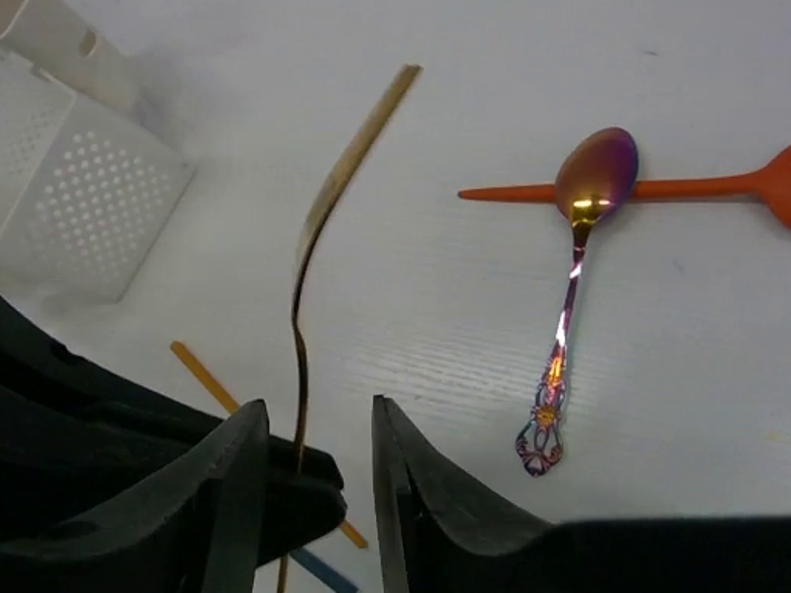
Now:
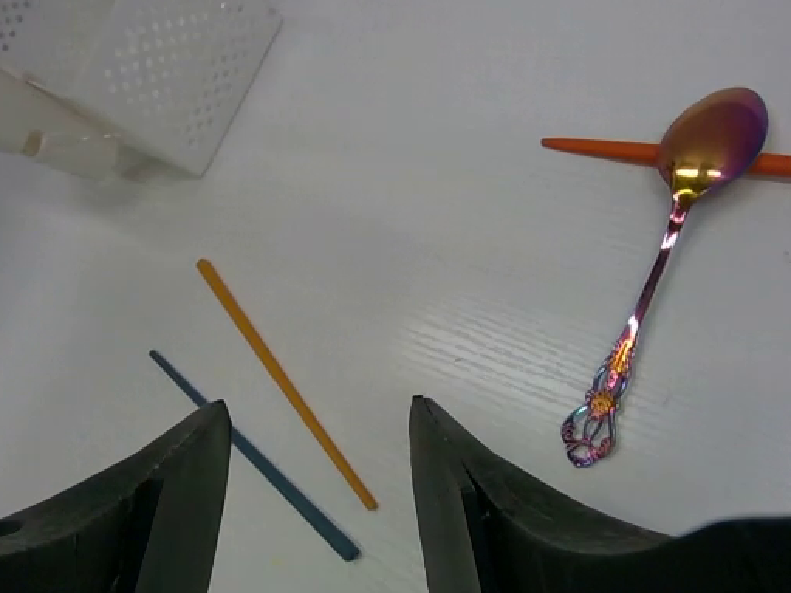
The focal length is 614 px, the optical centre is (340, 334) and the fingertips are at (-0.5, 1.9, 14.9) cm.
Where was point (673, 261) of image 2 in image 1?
[583, 283]
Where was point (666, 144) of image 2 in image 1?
[560, 183]
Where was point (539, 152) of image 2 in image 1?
[457, 204]
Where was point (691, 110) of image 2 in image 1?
[576, 152]
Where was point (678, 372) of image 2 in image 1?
[606, 379]
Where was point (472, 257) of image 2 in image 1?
[415, 304]
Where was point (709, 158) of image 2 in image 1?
[597, 190]
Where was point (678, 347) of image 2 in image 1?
[602, 357]
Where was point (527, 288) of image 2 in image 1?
[466, 324]
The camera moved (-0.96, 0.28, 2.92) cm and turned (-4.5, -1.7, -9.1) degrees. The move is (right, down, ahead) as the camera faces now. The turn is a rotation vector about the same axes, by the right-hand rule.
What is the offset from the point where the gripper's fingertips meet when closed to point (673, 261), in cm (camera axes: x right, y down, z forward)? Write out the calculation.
Match in image 1: (583, 283)
Lens distortion: small
With the camera's turn undone = (583, 283) rotated by (4.5, 1.7, 9.1) degrees = (615, 275)
Disparity in x = 615 - 673 = -58 px
Pixels from centre = 615 - 340 = 275 px
Depth = (focal length * move right - pixels from centre * move ahead) / disparity = (614 * (-0.96) - 275 * 2.92) / (-58) = (-589.44 - 803) / (-58) = -1392.44 / (-58) = 24.0 cm
Right of the camera ≈ 13.2 cm
Down from the camera ≈ -2.9 cm
Offset = (right, down, depth) - fingertips = (13.2, -2.9, 24.0) - (-0.5, 1.9, 14.9) = (13.7, -4.8, 9.1) cm
If I closed now, would that point be between the fingertips? no
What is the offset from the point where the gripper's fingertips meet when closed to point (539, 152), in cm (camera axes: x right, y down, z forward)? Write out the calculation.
Match in image 1: (457, 204)
Lens distortion: small
With the camera's turn undone = (457, 204) rotated by (4.5, 1.7, 9.1) degrees = (502, 174)
Disparity in x = 502 - 539 = -37 px
Pixels from centre = 502 - 340 = 162 px
Depth = (focal length * move right - pixels from centre * move ahead) / disparity = (614 * (-0.96) - 162 * 2.92) / (-37) = (-589.44 - 473.04) / (-37) = -1062.48 / (-37) = 28.7 cm
Right of the camera = (x - centre x) * depth / focal length = (539 - 340) * 28.7 / 614 = 9.3 cm
Down from the camera = (y - centre y) * depth / focal length = (152 - 334) * 28.7 / 614 = -8.5 cm
Offset = (right, down, depth) - fingertips = (9.3, -8.5, 28.7) - (-0.5, 1.9, 14.9) = (9.8, -10.4, 13.8) cm
If I closed now, would that point be between the fingertips? no
